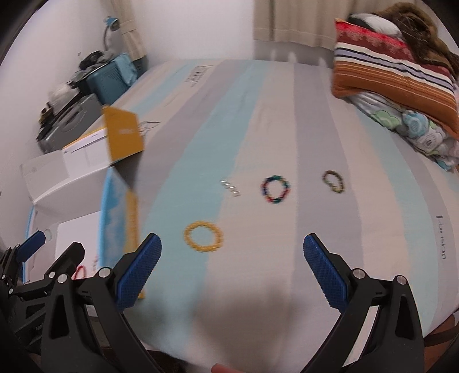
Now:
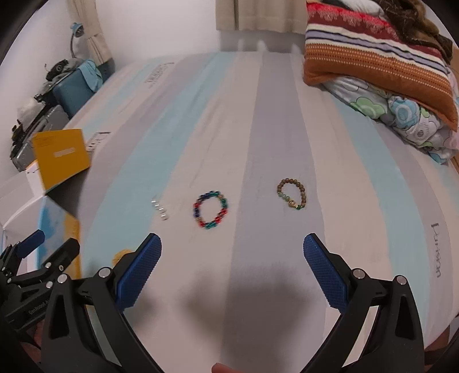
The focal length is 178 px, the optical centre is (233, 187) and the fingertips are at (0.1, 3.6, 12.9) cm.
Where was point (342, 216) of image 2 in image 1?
[369, 201]
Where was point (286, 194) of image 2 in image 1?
[329, 181]
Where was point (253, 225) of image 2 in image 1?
[309, 202]
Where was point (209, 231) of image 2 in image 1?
[277, 205]
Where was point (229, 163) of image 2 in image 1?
[284, 155]
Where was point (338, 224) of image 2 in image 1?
[367, 207]
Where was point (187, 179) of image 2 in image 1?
[251, 165]
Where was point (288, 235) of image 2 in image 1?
[334, 213]
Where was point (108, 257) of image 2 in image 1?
[178, 230]
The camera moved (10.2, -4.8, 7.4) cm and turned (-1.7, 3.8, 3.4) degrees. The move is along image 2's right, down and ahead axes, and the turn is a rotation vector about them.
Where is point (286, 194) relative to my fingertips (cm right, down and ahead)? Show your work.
In image 1: (329, 181)
Lens distortion: too large to triangulate
Depth by eye ≈ 30.8 cm
Right of the camera ≈ 9.4 cm
Down from the camera ≈ 1.2 cm
Offset = (right, down, depth) - fingertips = (9.4, 1.2, 30.8) - (0.1, 3.6, 12.9) = (9.3, -2.4, 17.9) cm
Between the fingers? no
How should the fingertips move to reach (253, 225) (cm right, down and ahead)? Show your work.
In image 1: (309, 202)
Lens distortion: too large to triangulate
Depth by eye ≈ 27.6 cm
Right of the camera ≈ 3.1 cm
Down from the camera ≈ 6.1 cm
Offset = (right, down, depth) - fingertips = (3.1, 6.1, 27.6) - (0.1, 3.6, 12.9) = (3.0, 2.5, 14.7) cm
Between the fingers? no
